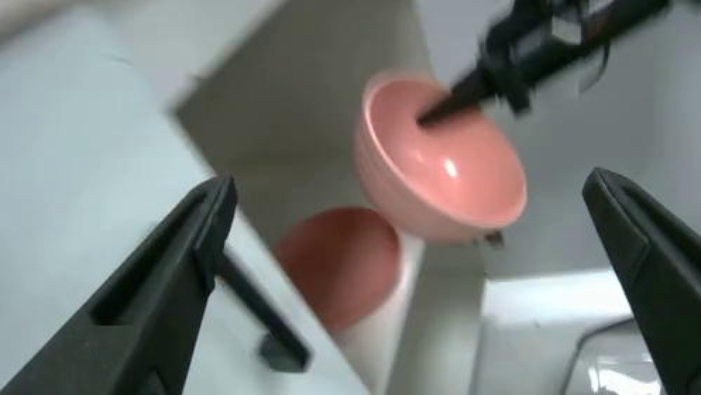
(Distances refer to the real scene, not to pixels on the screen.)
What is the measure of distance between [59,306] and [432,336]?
64.9cm

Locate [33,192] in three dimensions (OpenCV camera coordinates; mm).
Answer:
(-93, -1, 141)

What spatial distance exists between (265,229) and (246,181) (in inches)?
5.58

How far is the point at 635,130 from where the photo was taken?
559 millimetres

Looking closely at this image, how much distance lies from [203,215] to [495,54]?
0.333 metres

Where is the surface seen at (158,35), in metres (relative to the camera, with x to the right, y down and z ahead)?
(-0.078, -0.066, 0.196)

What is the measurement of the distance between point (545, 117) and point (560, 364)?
43.3 cm

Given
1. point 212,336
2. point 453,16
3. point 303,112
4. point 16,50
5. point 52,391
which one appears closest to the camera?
point 52,391

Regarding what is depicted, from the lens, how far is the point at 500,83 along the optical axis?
37.1 cm

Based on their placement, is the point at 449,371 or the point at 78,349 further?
the point at 449,371

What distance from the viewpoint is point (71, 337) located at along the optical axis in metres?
0.078

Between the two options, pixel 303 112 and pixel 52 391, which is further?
pixel 303 112

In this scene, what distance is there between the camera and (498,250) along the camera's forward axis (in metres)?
0.717

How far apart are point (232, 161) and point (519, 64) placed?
511 millimetres

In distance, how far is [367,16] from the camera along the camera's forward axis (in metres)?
0.530

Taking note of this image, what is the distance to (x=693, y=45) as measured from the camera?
1.603ft

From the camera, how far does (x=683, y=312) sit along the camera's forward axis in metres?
0.085

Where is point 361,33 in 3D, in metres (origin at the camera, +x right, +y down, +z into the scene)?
(0.014, -0.192, 0.547)

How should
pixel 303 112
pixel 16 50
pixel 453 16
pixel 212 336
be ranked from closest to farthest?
pixel 16 50
pixel 212 336
pixel 453 16
pixel 303 112

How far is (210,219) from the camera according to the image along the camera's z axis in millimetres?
112

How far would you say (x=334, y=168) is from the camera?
0.667 metres

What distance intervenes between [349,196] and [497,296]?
1.457 ft

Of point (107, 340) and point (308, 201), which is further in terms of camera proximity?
point (308, 201)
